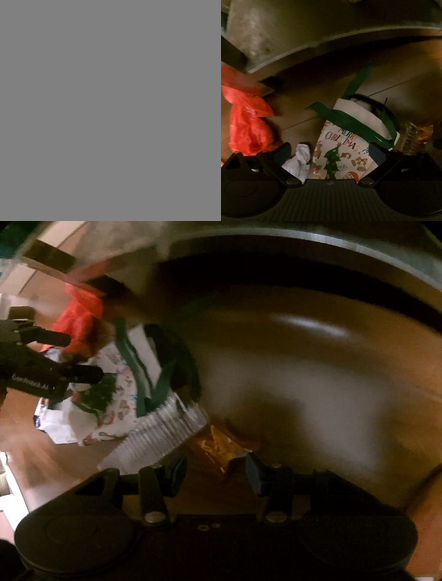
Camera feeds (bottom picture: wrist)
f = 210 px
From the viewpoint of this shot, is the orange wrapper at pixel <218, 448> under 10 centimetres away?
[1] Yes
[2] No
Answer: [2] No
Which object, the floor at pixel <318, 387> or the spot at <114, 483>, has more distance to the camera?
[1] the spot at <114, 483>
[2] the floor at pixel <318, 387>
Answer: [2] the floor at pixel <318, 387>
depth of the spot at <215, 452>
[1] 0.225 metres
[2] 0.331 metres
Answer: [1] 0.225 metres
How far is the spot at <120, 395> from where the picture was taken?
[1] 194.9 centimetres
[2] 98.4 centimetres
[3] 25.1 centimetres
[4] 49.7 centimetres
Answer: [3] 25.1 centimetres
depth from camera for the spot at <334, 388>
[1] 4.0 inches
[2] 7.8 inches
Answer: [2] 7.8 inches
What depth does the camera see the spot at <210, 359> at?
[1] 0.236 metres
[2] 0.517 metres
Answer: [1] 0.236 metres
